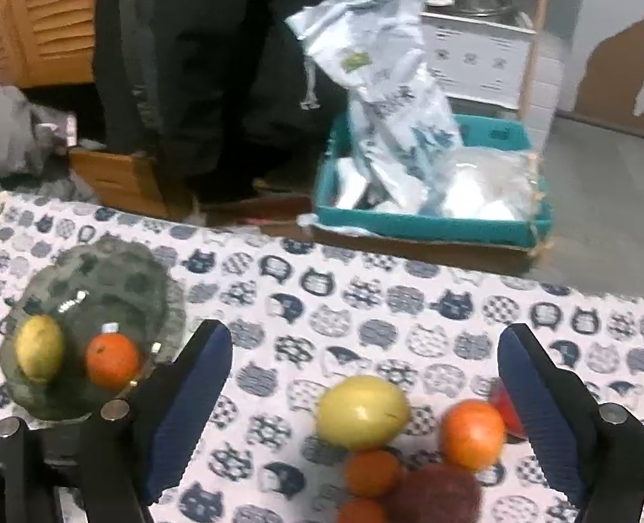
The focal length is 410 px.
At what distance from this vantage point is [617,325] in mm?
380

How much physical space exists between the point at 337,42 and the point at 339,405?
451 mm

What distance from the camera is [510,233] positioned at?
53.9 centimetres

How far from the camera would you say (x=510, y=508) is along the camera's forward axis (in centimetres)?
29.3

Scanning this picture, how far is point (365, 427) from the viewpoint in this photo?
31.0cm

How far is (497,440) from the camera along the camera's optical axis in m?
0.291

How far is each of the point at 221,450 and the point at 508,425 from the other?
0.823ft

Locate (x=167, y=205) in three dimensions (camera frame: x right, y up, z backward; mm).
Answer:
(-397, 135, -991)

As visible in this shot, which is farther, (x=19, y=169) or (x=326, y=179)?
(x=19, y=169)

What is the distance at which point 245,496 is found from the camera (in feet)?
1.026

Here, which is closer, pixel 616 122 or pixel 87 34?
pixel 87 34

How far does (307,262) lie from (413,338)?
146 mm

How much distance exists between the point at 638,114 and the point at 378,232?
4.986 ft

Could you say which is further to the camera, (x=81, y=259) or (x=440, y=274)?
(x=81, y=259)

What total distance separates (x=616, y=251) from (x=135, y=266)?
45.15 inches

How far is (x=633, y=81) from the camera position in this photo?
3.857ft

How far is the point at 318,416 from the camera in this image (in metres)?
0.332

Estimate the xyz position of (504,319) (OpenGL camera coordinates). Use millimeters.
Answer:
(196, -66, -413)

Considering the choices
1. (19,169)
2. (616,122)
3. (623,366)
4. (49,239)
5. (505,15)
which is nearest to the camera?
(623,366)

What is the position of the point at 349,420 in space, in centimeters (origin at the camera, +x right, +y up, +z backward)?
(2.0, -12.9, -31.4)

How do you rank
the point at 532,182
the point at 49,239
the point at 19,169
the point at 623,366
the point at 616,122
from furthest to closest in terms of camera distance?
the point at 616,122 > the point at 19,169 > the point at 49,239 > the point at 532,182 > the point at 623,366

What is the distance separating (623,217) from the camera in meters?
1.019

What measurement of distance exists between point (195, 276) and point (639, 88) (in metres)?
1.735
